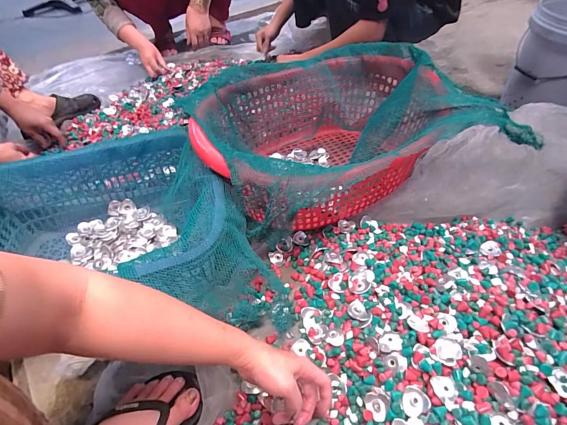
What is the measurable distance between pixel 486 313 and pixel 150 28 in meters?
1.47

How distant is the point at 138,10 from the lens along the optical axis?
120.1 cm

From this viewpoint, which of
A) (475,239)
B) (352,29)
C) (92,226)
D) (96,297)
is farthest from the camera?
(352,29)

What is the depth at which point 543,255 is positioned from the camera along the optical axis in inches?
21.60

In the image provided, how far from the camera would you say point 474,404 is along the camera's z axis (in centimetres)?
41.4

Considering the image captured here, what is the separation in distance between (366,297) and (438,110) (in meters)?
0.37

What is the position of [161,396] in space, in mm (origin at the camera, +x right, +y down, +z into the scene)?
(-171, 260, 470)

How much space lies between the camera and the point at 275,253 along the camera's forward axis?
65.1cm

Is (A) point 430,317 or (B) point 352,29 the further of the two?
(B) point 352,29

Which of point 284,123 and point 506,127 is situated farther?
point 284,123

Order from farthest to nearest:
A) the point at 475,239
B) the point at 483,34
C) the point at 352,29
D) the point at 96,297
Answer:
the point at 483,34
the point at 352,29
the point at 475,239
the point at 96,297

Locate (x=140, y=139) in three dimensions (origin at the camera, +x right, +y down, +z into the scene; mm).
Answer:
(-294, -150, 669)

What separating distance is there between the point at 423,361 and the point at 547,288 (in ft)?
0.79

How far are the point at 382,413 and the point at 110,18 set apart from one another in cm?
135.1

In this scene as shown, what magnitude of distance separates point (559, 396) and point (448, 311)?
0.15m

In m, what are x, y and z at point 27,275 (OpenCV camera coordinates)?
(-0.212, 0.052, 0.278)

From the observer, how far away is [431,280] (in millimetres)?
538

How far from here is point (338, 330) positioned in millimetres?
527

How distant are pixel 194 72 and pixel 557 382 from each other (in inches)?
45.25

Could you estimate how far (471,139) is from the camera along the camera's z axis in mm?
753

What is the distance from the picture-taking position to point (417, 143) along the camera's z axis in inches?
21.67

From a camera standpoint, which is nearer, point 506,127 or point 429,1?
point 506,127

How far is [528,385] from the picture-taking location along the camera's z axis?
0.41 metres
